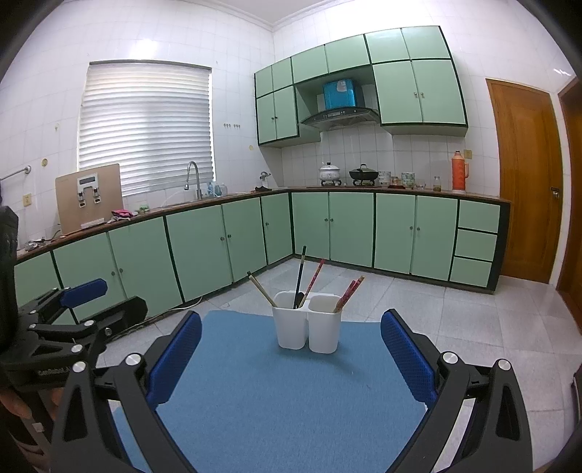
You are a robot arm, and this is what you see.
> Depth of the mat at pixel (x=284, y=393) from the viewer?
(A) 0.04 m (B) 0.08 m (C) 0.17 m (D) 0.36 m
D
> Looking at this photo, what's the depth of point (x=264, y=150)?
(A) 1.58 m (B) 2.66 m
B
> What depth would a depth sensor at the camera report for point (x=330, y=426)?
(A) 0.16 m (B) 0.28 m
B
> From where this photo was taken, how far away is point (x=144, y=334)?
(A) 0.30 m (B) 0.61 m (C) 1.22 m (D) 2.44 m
C
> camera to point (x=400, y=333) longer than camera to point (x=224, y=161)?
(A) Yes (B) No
B
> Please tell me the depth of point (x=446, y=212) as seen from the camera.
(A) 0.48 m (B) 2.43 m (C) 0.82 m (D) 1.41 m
D
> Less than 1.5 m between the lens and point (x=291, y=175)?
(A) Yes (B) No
B
